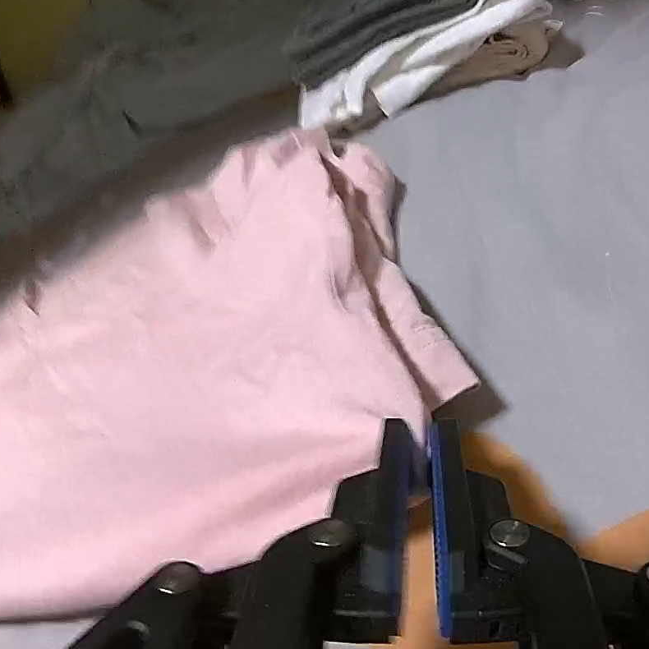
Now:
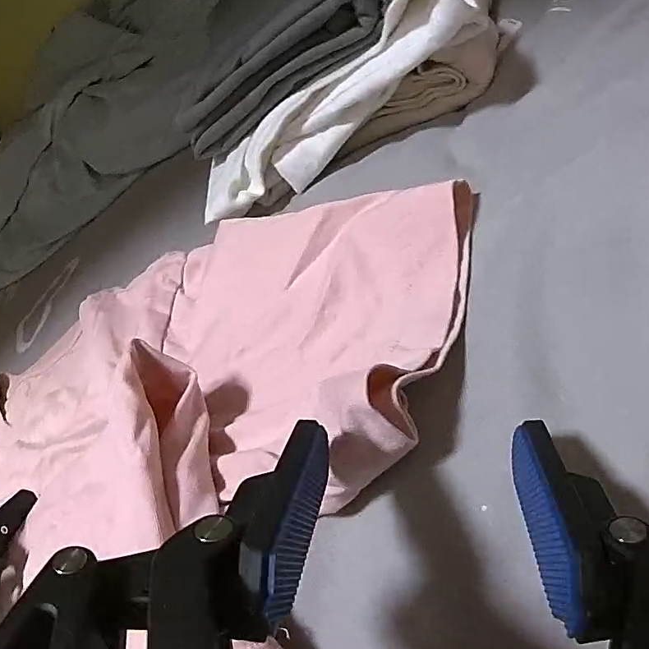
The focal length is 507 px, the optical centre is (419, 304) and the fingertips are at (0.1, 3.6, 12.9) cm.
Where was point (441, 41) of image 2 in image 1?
[524, 12]
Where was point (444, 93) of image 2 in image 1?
[509, 60]
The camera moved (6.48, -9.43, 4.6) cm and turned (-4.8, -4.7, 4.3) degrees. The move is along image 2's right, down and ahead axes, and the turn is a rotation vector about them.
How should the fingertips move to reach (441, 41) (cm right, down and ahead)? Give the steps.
Match in image 1: (524, 12)
Lens distortion: too large to triangulate
Estimated depth ≈ 21.4 cm
Right of the camera ≈ 1.0 cm
Down from the camera ≈ -12.3 cm
Offset = (right, down, depth) - fingertips = (1.0, -12.3, 21.4) - (0.1, 3.6, 12.9) = (0.9, -15.9, 8.5) cm
Between the fingers? no
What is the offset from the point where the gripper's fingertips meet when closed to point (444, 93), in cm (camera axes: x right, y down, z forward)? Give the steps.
Match in image 1: (509, 60)
Lens distortion: too large to triangulate
Estimated depth ≈ 26.7 cm
Right of the camera ≈ 1.4 cm
Down from the camera ≈ -11.9 cm
Offset = (right, down, depth) - fingertips = (1.4, -11.9, 26.7) - (0.1, 3.6, 12.9) = (1.3, -15.5, 13.8) cm
Between the fingers? no
